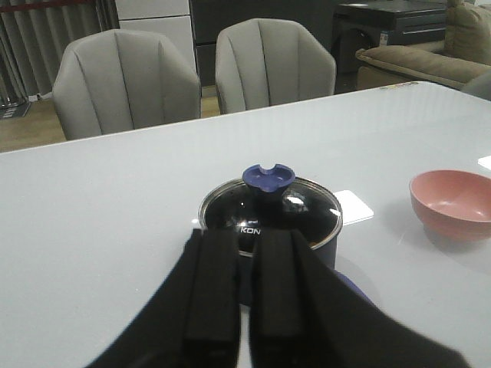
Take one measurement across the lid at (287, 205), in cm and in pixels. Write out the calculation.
True size ~ 16.7 cm
Edge pixels: (200, 216), (337, 200)
Apparent size = sqrt((337 - 200)**2 + (216 - 200)**2) = 138 px
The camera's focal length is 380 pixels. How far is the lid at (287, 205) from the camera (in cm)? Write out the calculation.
Distance from the camera = focal length * true size / apparent size = 380 * 16.7 / 138 = 46.0 cm
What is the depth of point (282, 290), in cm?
9.4
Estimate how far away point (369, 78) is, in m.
1.801
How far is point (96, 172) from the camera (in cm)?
73.5
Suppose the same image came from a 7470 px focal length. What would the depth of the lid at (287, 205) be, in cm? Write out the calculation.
Distance from the camera = focal length * true size / apparent size = 7470 * 16.7 / 138 = 904.0 cm
